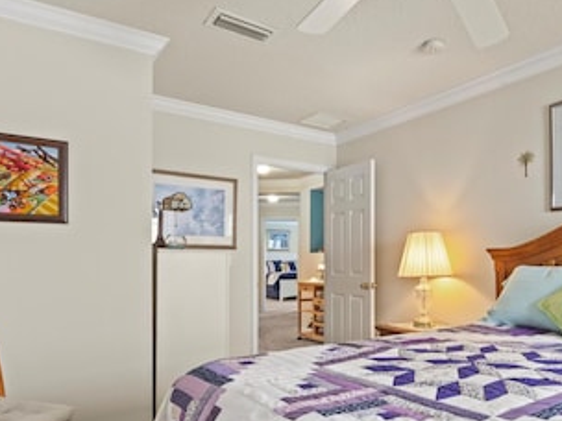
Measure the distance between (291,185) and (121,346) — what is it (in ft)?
18.4

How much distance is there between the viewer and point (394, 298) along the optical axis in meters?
4.11

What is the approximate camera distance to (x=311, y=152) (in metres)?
4.96

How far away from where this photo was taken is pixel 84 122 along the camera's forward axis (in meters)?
3.08

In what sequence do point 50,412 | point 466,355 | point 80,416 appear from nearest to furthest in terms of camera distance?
point 466,355
point 50,412
point 80,416

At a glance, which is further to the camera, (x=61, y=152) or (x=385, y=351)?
(x=61, y=152)

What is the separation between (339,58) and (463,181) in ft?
4.05

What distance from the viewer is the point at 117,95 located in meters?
3.16

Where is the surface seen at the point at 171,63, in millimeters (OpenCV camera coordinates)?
(-649, -922, 3564)

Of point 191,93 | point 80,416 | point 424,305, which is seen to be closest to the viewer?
point 80,416

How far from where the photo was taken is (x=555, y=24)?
2.55 metres

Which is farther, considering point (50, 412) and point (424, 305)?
point (424, 305)

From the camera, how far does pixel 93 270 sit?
3029mm

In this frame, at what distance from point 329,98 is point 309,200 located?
321 cm

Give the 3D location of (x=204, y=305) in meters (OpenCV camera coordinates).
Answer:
(-0.47, 0.65, 3.46)

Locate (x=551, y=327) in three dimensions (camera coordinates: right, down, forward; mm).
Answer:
(1347, 582, 2203)

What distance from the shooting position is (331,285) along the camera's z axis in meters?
4.76

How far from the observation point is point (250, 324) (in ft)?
14.4

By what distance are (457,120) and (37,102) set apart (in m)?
2.61

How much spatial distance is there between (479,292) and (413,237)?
0.65 metres

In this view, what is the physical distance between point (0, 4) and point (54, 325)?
5.29ft

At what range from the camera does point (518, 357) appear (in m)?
1.73

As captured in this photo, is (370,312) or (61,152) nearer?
(61,152)
